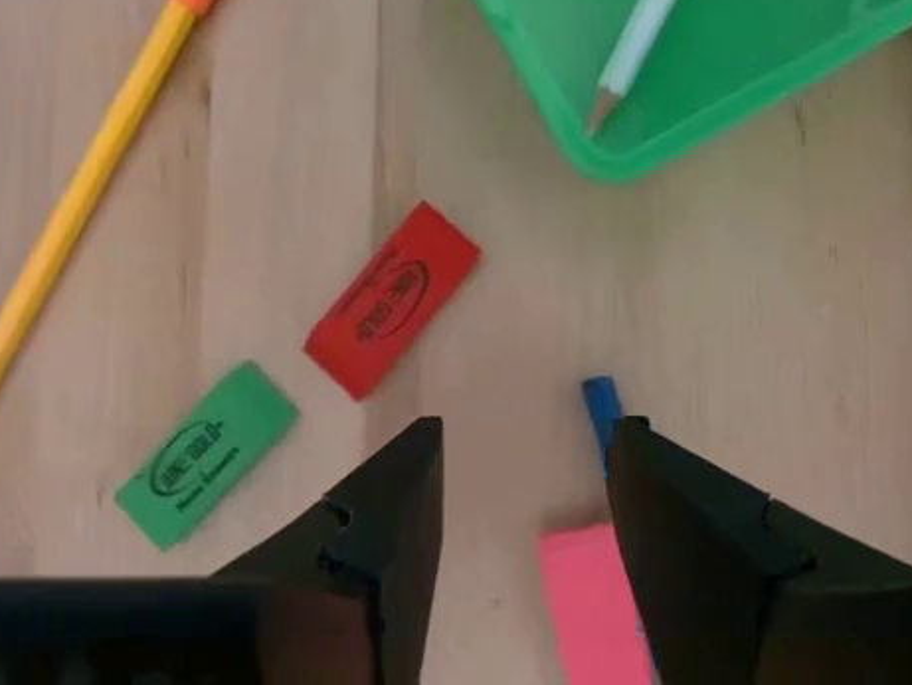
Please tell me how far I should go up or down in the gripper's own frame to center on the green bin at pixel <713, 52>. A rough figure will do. Up by 65 millimeters
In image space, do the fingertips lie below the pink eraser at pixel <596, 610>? No
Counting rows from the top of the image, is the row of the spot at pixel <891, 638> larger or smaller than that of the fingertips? Larger
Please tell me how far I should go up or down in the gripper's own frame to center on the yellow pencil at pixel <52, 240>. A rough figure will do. Up by 19 millimeters
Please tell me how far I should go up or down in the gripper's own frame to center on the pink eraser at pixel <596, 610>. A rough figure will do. Down by 61 millimeters
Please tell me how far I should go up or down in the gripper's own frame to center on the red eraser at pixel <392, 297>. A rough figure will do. Up by 8 millimeters
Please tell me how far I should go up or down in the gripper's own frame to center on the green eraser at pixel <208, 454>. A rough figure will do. Down by 30 millimeters
